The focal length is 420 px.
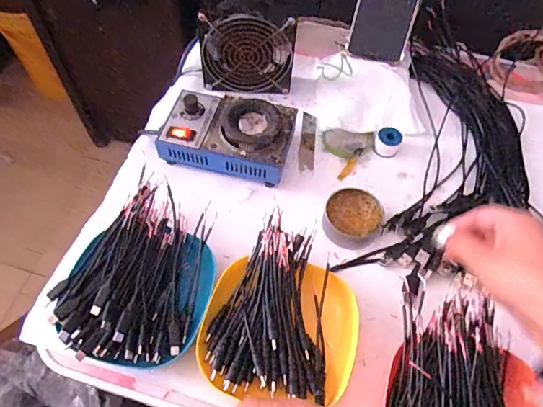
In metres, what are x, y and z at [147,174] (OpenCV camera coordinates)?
(-0.132, -0.030, 0.448)

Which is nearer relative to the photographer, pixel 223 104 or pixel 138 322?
pixel 138 322

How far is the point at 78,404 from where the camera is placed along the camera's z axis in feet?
2.037

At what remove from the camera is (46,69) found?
1310mm

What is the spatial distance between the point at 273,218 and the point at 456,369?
210 mm

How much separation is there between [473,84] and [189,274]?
0.470 meters

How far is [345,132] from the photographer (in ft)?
1.818

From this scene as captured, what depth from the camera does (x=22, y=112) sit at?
123.4cm

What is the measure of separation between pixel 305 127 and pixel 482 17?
0.313 m

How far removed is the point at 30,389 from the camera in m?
0.635

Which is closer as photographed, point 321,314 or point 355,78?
point 321,314

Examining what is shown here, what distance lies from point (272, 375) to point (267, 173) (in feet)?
0.725

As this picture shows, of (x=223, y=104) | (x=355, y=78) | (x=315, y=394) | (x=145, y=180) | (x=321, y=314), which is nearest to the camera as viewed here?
(x=315, y=394)

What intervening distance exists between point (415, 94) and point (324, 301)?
321mm

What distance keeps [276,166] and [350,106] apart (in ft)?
0.508

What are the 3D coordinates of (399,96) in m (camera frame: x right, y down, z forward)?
(0.169, -0.141, 0.570)

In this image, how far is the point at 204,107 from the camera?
0.520m

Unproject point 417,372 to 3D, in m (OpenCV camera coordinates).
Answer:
(0.123, 0.142, 0.357)

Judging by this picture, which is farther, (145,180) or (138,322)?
(145,180)

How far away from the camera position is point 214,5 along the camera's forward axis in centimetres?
52.5

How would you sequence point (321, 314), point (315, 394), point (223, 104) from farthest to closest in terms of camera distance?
point (223, 104) > point (321, 314) > point (315, 394)

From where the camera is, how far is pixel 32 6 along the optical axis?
0.842m

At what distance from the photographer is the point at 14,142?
4.055 feet
